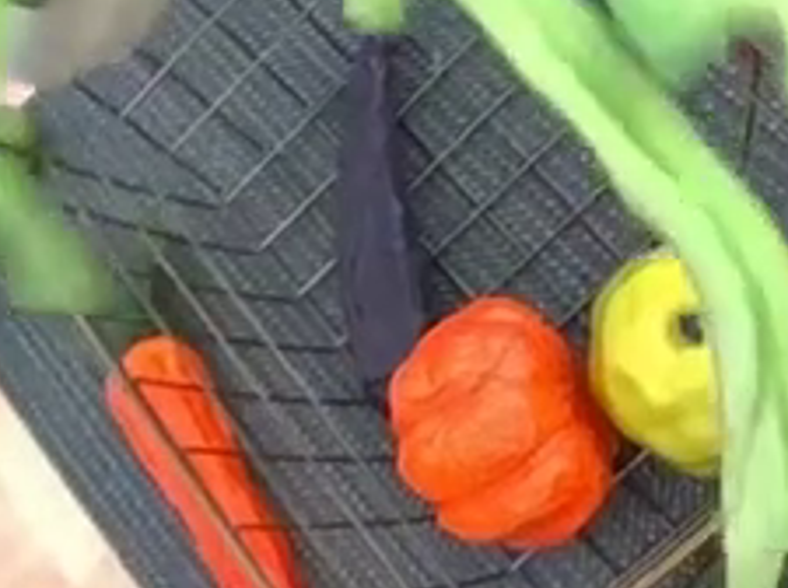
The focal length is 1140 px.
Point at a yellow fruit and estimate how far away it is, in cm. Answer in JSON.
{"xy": [653, 390], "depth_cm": 33.3}
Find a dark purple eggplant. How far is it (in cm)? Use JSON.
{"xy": [379, 253], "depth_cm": 42.8}
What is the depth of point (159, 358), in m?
0.443
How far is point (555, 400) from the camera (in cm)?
34.7
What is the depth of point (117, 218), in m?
0.497
